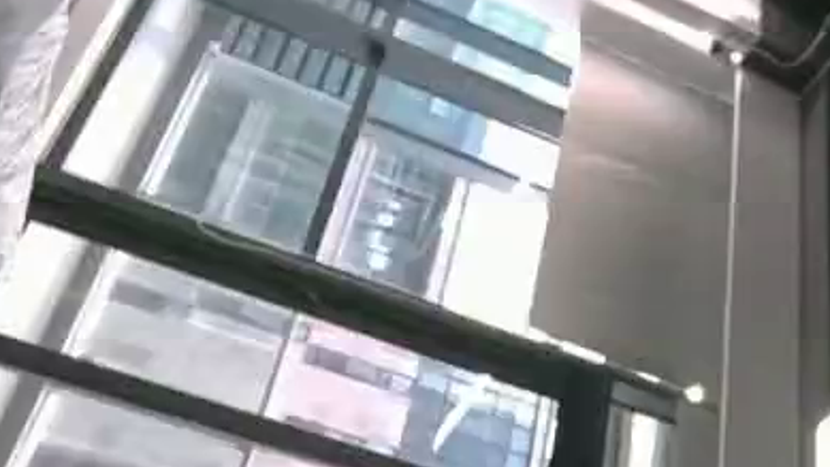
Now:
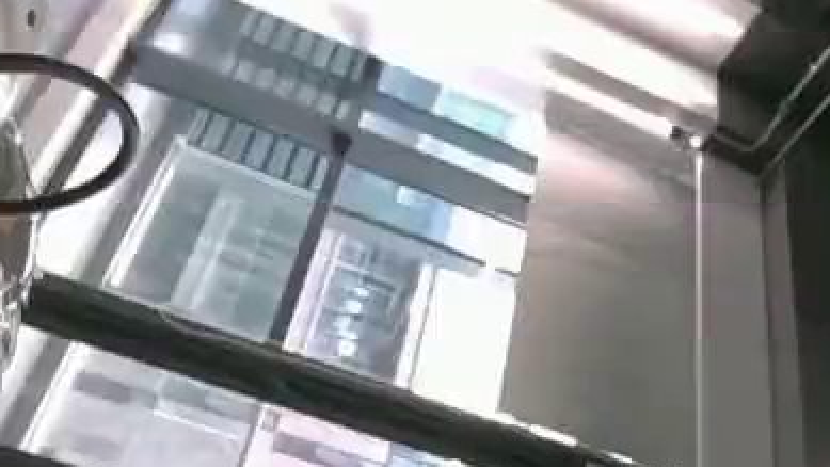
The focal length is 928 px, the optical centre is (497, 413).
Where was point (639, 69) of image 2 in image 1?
out of view
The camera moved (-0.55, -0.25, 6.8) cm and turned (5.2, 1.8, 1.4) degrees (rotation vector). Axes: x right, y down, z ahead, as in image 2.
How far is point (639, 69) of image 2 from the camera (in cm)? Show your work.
Same point in image 1: out of view, so can't triangulate
Estimated depth ≈ 442.6 cm
